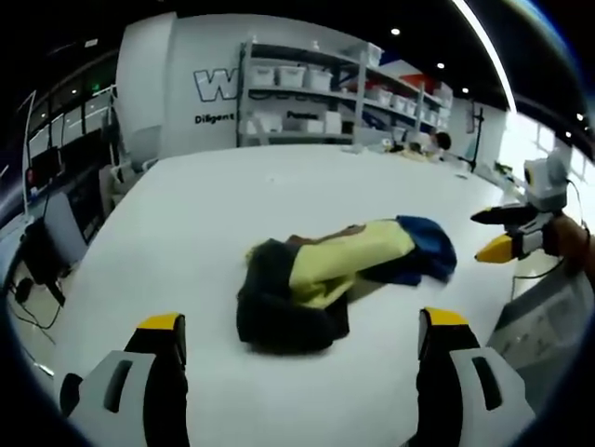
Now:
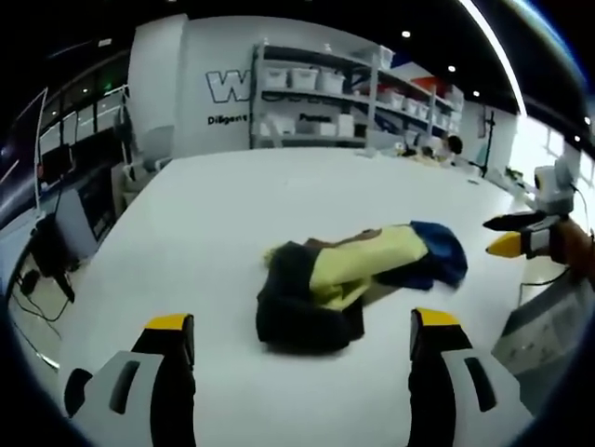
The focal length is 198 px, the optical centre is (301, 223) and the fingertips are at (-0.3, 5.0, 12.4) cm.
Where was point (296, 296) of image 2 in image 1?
[275, 294]
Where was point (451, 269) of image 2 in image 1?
[440, 264]
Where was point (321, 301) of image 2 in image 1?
[301, 299]
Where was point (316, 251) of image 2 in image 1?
[296, 248]
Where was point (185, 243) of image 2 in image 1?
[170, 243]
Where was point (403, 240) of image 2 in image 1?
[388, 235]
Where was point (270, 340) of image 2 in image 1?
[250, 340]
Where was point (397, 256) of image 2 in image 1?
[383, 252]
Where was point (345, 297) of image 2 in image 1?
[328, 295]
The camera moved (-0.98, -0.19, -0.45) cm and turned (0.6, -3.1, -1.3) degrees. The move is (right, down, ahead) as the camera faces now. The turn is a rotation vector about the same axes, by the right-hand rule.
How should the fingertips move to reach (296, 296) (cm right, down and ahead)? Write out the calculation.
In image 1: (275, 294)
Lens distortion: small
Corrected for the turn = (275, 294) rotated by (-0.6, 3.1, 1.3) degrees = (284, 295)
Disparity in x = 284 - 296 = -12 px
Pixels from centre = 284 - 301 = -17 px
Depth = (focal length * move right - pixels from centre * move ahead) / disparity = (198 * (-0.98) - (-17) * (-0.45)) / (-12) = (-194.04 - 7.65) / (-12) = -201.69 / (-12) = 16.8 cm
Right of the camera ~ -0.4 cm
Down from the camera ~ 6.5 cm
Offset = (right, down, depth) - fingertips = (-0.4, 6.5, 16.8) - (-0.3, 5.0, 12.4) = (-0.1, 1.5, 4.4) cm
Would the fingertips close on that exact spot? no
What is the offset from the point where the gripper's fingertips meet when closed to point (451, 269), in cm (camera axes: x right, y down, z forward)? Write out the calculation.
In image 1: (440, 264)
Lens distortion: too large to triangulate
Depth ~ 24.0 cm
Right of the camera ~ 23.7 cm
Down from the camera ~ 7.3 cm
Offset = (right, down, depth) - fingertips = (23.7, 7.3, 24.0) - (-0.3, 5.0, 12.4) = (24.0, 2.3, 11.6) cm
Would the fingertips close on that exact spot? no
